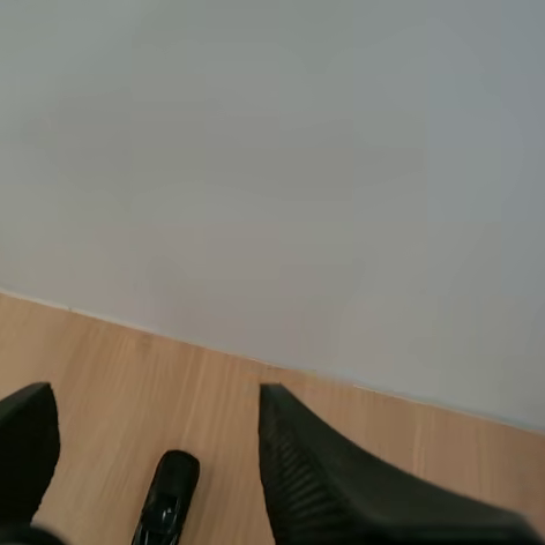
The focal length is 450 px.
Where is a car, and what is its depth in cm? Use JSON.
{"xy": [157, 531], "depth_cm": 26.3}
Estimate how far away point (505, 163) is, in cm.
17.6
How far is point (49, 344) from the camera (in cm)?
35.6
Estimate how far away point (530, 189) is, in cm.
18.2
